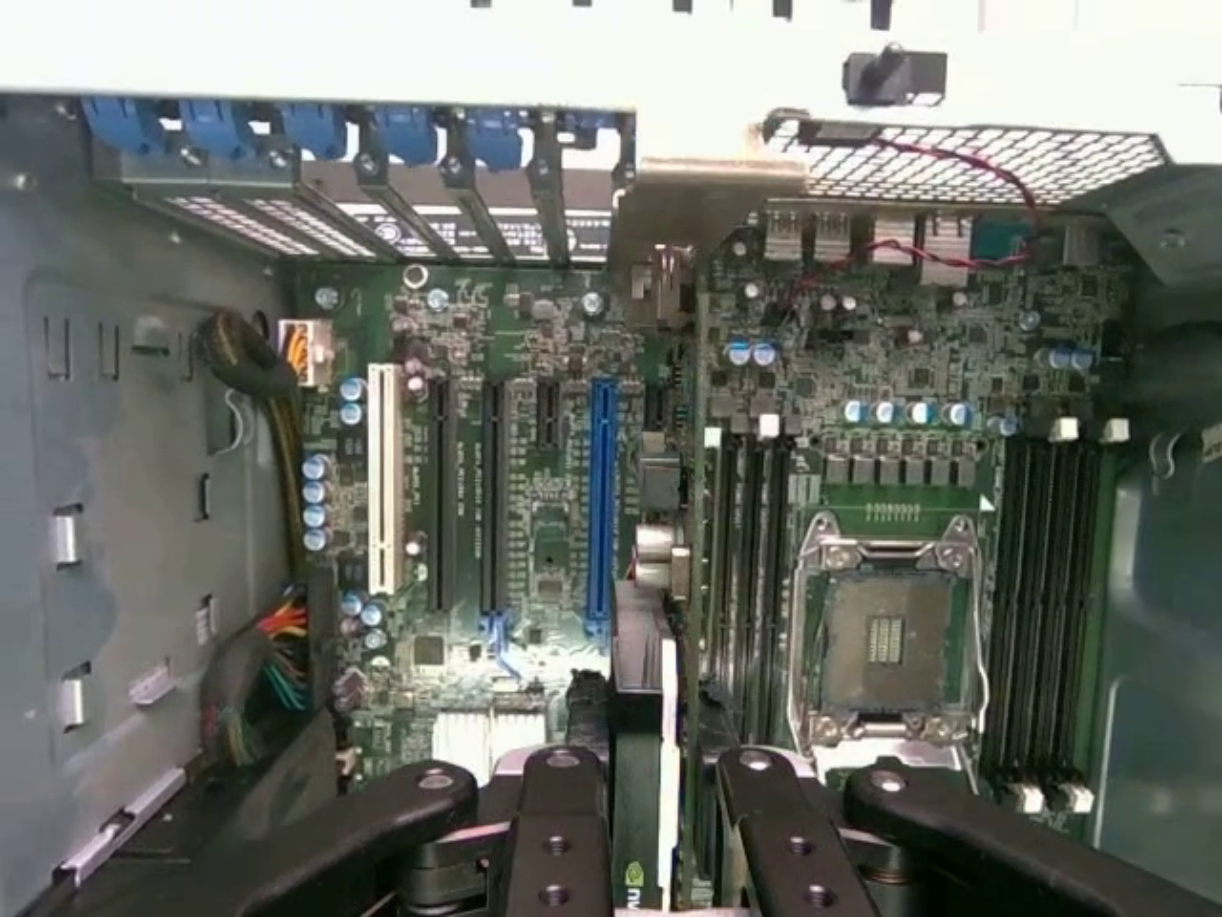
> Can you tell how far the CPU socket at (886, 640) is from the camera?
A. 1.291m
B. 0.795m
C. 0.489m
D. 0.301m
D
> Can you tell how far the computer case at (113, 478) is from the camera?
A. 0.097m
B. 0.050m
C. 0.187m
C
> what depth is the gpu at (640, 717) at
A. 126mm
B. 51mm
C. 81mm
A
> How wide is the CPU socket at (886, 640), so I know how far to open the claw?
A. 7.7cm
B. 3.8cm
A
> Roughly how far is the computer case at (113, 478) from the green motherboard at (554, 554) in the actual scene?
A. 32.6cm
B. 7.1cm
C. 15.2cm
C
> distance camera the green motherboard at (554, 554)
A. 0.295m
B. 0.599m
A
